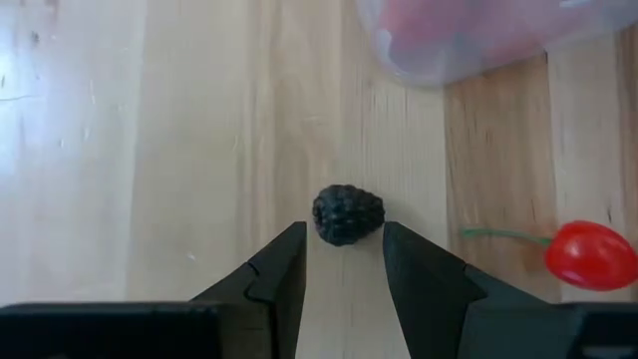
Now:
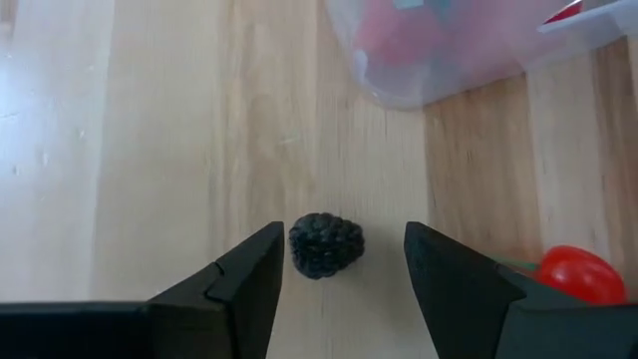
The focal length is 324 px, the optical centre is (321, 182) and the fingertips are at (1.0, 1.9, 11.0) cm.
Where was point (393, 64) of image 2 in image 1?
[416, 44]
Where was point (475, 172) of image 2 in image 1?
[492, 149]
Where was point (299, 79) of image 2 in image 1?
[324, 60]
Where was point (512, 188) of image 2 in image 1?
[529, 166]
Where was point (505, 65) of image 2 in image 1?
[525, 46]
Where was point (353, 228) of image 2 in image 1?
[374, 199]
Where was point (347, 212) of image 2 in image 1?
[369, 184]
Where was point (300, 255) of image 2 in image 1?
[324, 224]
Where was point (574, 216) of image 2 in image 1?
[591, 194]
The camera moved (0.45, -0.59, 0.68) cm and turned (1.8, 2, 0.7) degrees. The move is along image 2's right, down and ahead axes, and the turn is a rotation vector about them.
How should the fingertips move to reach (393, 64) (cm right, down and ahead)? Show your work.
Same point in image 1: (416, 44)
Lens distortion: small
Without the rotation = (416, 44) rotated by (-1.8, -2, -0.7) degrees = (401, 56)
Parallax in x = 401 - 393 = 8 px, too small to triangulate
Depth by eye ~ 11.8 cm
Right of the camera = (x - centre x) * depth / focal length = (393 - 321) * 11.8 / 324 = 2.6 cm
Down from the camera = (y - centre y) * depth / focal length = (64 - 182) * 11.8 / 324 = -4.3 cm
Offset = (right, down, depth) - fingertips = (2.6, -4.3, 11.8) - (1.0, 1.9, 11.0) = (1.6, -6.2, 0.8) cm
Would the fingertips close on that exact spot? no
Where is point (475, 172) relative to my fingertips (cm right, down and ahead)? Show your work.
Same point in image 1: (492, 149)
Lens distortion: small
Without the rotation = (492, 149) rotated by (-1.8, -2, -0.7) degrees = (477, 158)
Parallax in y = 158 - 172 = -14 px
Pixels from centre = 158 - 182 = -24 px
Depth = (focal length * move down - pixels from centre * move ahead) / parallax = (324 * (-0.59) - (-24) * 0.68) / (-14) = (-191.16 - (-16.32)) / (-14) = -174.84 / (-14) = 12.5 cm
Right of the camera = (x - centre x) * depth / focal length = (475 - 321) * 12.5 / 324 = 5.9 cm
Down from the camera = (y - centre y) * depth / focal length = (172 - 182) * 12.5 / 324 = -0.4 cm
Offset = (right, down, depth) - fingertips = (5.9, -0.4, 12.5) - (1.0, 1.9, 11.0) = (4.9, -2.3, 1.5) cm
Would the fingertips close on that exact spot? no
